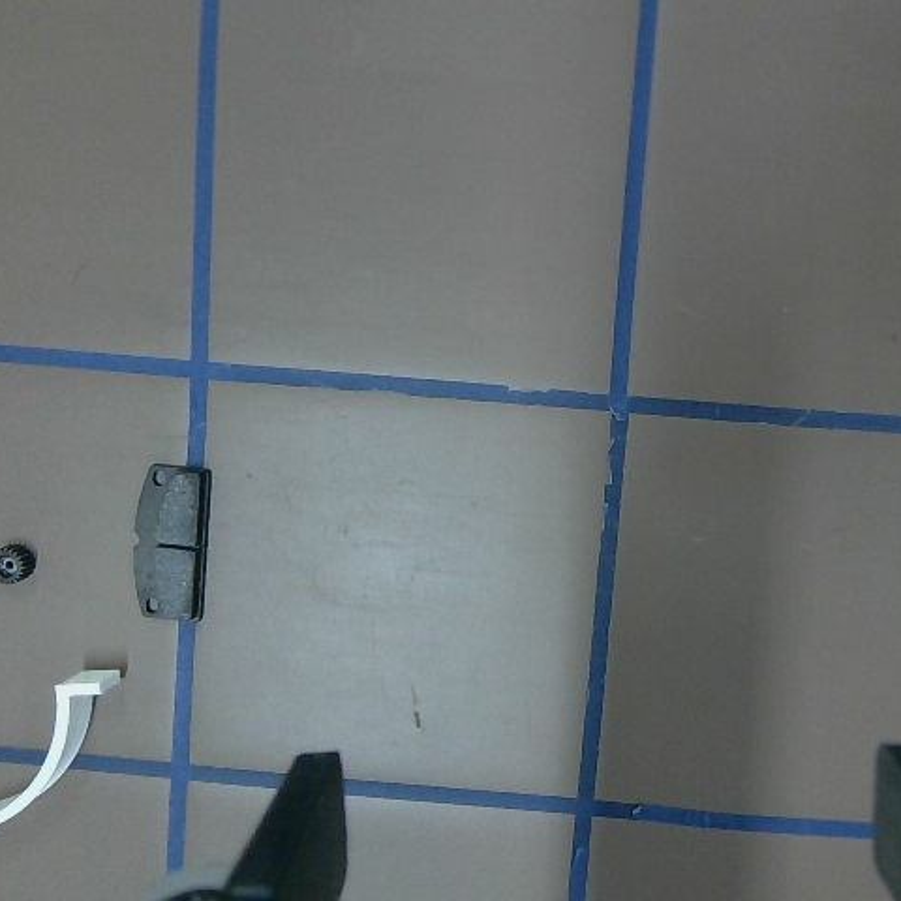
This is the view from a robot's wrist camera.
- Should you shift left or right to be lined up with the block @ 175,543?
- Looks like left.
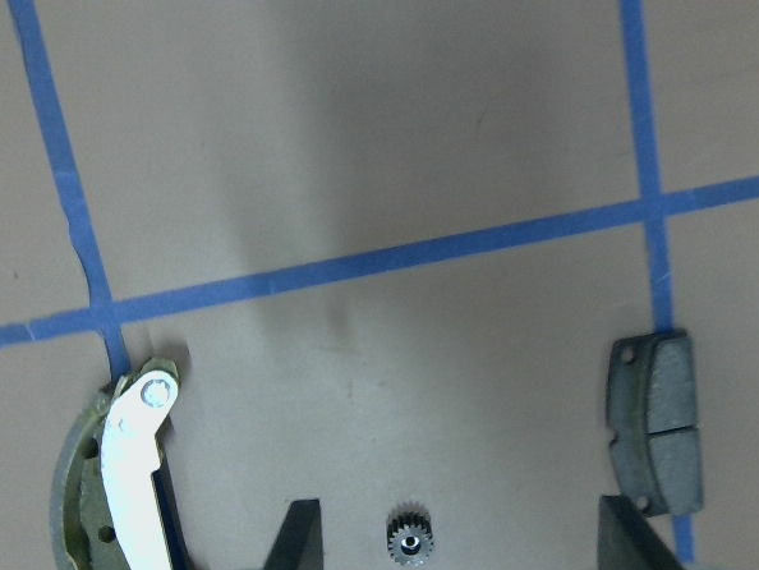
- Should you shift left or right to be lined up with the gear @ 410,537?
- Looks like left.
